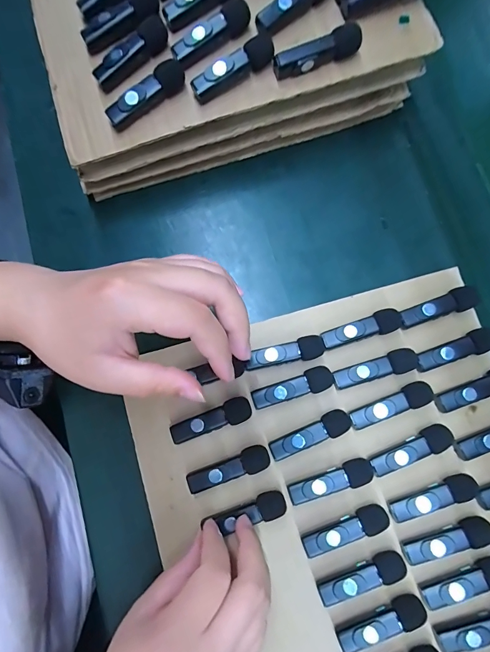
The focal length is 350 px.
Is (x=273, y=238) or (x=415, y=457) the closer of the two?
(x=415, y=457)

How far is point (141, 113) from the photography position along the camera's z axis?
10.53 inches

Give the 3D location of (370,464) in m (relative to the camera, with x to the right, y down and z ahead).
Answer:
(0.096, 0.106, 0.269)

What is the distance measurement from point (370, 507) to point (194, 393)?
0.564 ft

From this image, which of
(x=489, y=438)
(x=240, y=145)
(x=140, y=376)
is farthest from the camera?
(x=240, y=145)

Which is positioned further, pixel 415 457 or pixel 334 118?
pixel 334 118

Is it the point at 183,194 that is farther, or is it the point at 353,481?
the point at 183,194

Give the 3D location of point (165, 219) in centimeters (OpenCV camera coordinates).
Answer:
(-7.2, -9.7, 32.3)

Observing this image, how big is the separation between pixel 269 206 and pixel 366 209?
8.6cm

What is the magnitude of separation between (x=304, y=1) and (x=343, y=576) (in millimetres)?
423

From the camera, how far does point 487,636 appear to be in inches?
9.49

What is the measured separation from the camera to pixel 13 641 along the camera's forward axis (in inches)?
8.25

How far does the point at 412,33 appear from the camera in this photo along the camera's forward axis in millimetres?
268

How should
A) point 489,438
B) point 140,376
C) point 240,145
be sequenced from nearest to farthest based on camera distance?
point 140,376 → point 489,438 → point 240,145

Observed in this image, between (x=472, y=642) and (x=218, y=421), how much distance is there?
0.230m

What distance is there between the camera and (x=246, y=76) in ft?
0.868

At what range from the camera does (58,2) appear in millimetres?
276

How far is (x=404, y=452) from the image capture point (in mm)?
261

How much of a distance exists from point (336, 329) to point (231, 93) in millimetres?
198

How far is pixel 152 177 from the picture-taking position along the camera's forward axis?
0.314 metres

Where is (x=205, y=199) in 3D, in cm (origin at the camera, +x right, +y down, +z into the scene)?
(-3.7, -11.6, 32.7)

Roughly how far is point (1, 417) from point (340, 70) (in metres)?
0.421

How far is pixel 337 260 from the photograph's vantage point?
309 mm
